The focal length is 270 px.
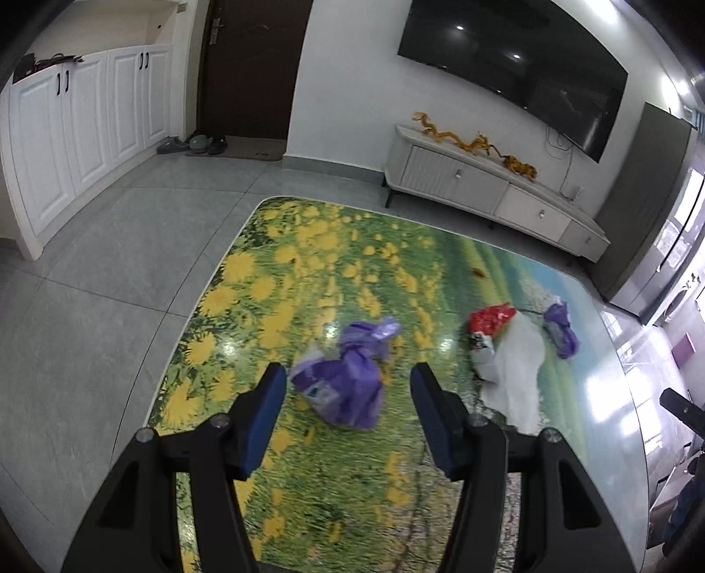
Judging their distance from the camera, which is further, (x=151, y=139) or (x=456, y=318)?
(x=151, y=139)

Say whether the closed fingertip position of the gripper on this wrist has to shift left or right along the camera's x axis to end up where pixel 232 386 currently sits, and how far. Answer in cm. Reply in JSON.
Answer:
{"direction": "left", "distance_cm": 7.8}

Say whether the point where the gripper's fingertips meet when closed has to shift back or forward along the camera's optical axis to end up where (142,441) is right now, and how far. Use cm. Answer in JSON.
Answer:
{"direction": "back", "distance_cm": 7.6}

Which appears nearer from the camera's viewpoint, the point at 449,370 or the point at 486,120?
the point at 449,370

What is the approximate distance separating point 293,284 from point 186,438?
0.180m

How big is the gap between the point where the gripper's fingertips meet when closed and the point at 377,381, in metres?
0.022

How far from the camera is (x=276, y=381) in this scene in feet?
0.325

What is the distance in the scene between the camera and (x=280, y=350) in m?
0.192

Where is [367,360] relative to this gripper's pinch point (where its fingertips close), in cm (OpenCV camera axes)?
(1.1, 0.1, 1.9)

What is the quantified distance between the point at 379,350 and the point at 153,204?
4.694 ft

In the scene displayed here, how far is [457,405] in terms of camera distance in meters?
0.082

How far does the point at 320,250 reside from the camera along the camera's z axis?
0.276 m

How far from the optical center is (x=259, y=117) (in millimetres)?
1694

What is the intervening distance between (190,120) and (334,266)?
7.662ft

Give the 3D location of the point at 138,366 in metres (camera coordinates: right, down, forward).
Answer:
(-0.588, 0.192, 0.570)

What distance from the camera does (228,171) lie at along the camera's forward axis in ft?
4.541

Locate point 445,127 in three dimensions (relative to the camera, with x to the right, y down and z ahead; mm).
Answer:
(547, -962, 1246)

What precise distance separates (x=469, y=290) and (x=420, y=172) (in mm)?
1127

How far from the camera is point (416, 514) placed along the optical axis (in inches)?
4.96

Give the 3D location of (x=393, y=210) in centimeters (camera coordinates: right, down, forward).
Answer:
(23.4, -45.9, 136.3)

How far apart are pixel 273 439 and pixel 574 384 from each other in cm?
31.3

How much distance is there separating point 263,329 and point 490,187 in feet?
4.752

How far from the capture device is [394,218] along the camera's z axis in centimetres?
35.3

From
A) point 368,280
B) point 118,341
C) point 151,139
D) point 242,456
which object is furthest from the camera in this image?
point 151,139

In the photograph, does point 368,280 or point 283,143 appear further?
point 283,143

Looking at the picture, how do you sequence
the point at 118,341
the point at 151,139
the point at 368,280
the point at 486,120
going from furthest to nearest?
the point at 151,139 > the point at 486,120 > the point at 118,341 > the point at 368,280

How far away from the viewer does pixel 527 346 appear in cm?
22.4
